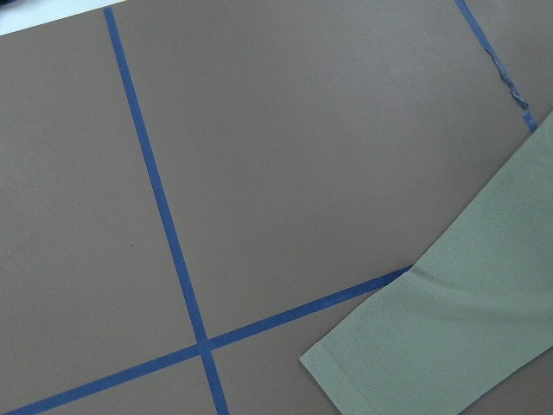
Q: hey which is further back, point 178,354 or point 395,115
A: Point 395,115, by depth.
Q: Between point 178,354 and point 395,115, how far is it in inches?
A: Best guess: 12.8 inches.
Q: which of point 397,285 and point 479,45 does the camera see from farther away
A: Point 479,45 lies farther out.
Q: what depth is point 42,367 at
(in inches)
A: I'd say 14.1 inches.
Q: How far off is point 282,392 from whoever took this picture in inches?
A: I'd estimate 14.1 inches.
